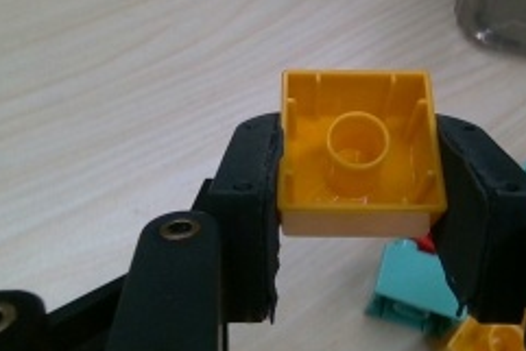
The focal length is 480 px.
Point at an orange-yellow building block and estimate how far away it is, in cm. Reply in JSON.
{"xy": [361, 171], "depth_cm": 9.4}
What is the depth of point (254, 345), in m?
0.180
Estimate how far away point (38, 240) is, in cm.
20.0
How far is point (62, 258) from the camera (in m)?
0.196
